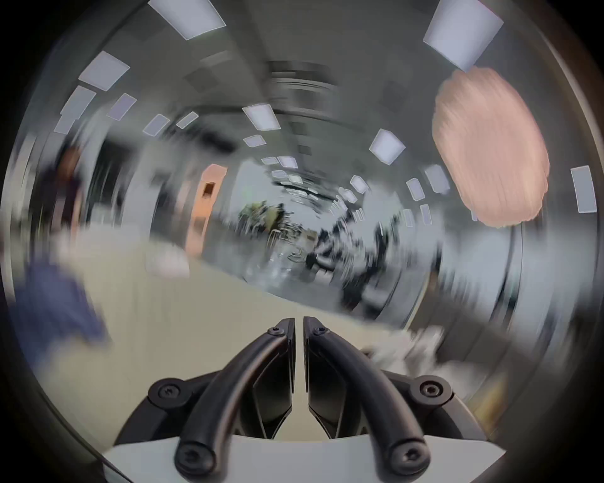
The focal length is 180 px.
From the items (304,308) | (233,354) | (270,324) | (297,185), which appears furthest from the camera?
(297,185)

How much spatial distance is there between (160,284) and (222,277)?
1.227 feet

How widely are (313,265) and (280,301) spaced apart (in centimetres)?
348.1

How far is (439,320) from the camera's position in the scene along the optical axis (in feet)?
2.155

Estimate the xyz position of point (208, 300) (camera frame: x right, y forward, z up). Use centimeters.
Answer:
(-35.5, 59.8, -22.1)

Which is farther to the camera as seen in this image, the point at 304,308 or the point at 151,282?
the point at 304,308

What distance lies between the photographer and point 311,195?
5264 millimetres

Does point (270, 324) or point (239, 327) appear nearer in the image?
point (239, 327)

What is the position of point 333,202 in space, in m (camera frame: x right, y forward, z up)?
(0.926, 5.164, 1.155)

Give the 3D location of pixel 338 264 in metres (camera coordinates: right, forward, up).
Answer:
(0.961, 4.646, -0.600)

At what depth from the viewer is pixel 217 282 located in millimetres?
780

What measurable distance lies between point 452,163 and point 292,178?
4.755 metres

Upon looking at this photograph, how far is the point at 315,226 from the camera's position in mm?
5297

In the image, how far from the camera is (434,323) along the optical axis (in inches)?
26.91

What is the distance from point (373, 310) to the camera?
269.0 cm

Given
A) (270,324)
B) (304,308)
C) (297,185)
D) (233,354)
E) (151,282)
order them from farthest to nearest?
(297,185)
(304,308)
(270,324)
(151,282)
(233,354)

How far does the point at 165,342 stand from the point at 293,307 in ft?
2.262

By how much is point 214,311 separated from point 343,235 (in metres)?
4.318

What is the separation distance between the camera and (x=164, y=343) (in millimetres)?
304

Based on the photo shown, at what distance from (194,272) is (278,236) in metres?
4.713

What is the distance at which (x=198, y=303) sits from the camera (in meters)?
0.542

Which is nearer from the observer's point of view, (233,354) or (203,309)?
(233,354)

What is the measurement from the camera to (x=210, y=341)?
1.335 ft
